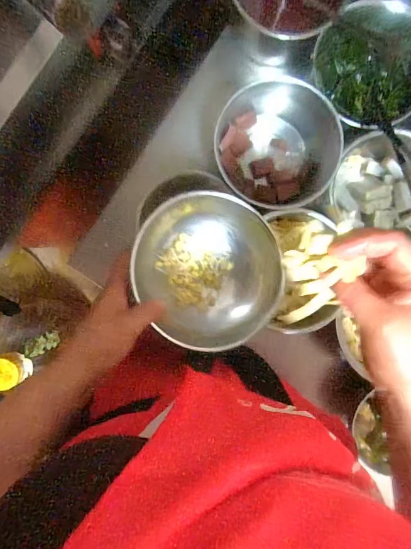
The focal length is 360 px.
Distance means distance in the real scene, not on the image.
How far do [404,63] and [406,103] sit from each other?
0.048 metres

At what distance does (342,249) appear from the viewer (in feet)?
0.844

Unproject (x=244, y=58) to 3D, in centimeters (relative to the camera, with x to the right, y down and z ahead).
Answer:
(5.7, -31.3, 53.0)

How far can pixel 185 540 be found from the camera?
0.531 feet

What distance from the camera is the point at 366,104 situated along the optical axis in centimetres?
46.6

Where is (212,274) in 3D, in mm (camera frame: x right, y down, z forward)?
(8, 0, 426)

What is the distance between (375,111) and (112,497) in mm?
502

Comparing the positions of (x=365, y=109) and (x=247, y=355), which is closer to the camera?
(x=247, y=355)

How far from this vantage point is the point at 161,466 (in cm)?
19.2

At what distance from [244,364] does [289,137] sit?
1.120 ft

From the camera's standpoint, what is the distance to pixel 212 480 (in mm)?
191

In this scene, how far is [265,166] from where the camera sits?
0.536 m

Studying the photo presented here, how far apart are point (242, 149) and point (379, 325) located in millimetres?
359

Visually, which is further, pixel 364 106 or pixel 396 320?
pixel 364 106

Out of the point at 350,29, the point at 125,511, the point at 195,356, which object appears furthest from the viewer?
the point at 350,29

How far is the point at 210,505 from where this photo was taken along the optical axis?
0.584 feet

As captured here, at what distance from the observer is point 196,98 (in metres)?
0.516

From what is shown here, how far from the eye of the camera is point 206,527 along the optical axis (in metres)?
0.168

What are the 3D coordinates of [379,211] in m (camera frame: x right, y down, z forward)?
(0.242, -0.088, 0.508)

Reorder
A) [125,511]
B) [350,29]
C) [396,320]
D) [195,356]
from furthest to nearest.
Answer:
1. [350,29]
2. [195,356]
3. [396,320]
4. [125,511]

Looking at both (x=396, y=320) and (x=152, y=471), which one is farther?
(x=396, y=320)

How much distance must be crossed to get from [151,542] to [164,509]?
0.049ft

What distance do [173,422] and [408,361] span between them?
6.64 inches
